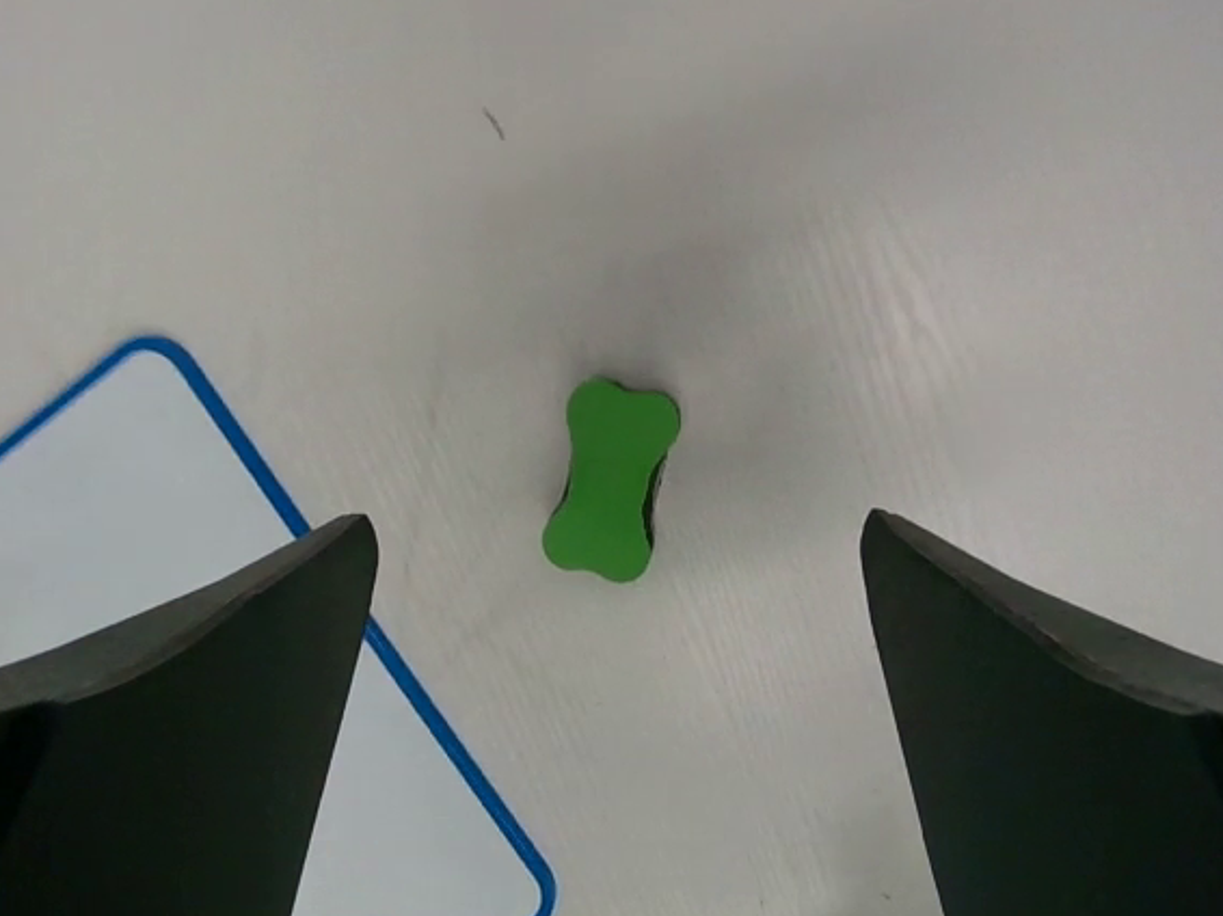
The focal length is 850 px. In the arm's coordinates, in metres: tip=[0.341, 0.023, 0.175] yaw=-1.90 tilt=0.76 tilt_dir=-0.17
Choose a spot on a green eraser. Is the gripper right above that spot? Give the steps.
Green eraser: at (623, 430)
Where the gripper would land: (683, 427)
Offset right in the picture ≈ -0.021 m
Offset up in the picture ≈ -0.001 m
Picture right, in the arm's axes = (cos(yaw), sin(yaw)) = (cos(-1.90), sin(-1.90)) = (-0.323, -0.946)
Picture up, in the arm's axes = (-sin(yaw), cos(yaw)) = (0.946, -0.323)
Move = offset right * picture right + offset up * picture up = -0.021 * (-0.323, -0.946) + (-0.001) * (0.946, -0.323) = (0.006, 0.020) m
New position = tip + move = (0.341, 0.023) + (0.006, 0.020) = (0.347, 0.043) m
Length of the move = sqrt(0.006^2 + 0.020^2) = 0.021 m
Lined up (within 0.02 m)? 0.021 >= 0.02, so no
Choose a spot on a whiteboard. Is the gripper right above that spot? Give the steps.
Whiteboard: at (132, 491)
Where the gripper would land: (683, 427)
Offset right in the picture ≈ -0.229 m
Offset up in the picture ≈ -0.032 m
Picture right, in the arm's axes = (cos(yaw), sin(yaw)) = (cos(-1.90), sin(-1.90)) = (-0.323, -0.946)
Picture up, in the arm's axes = (-sin(yaw), cos(yaw)) = (0.946, -0.323)
Move = offset right * picture right + offset up * picture up = -0.229 * (-0.323, -0.946) + (-0.032) * (0.946, -0.323) = (0.044, 0.227) m
New position = tip + move = (0.341, 0.023) + (0.044, 0.227) = (0.385, 0.250) m
Length of the move = sqrt(0.044^2 + 0.227^2) = 0.231 m
Lined up (within 0.02 m)? 0.231 >= 0.02, so no
